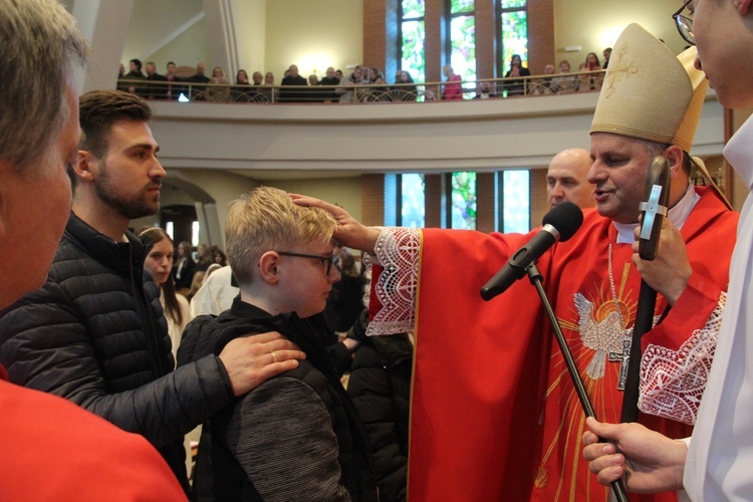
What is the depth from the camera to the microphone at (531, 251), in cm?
136.8
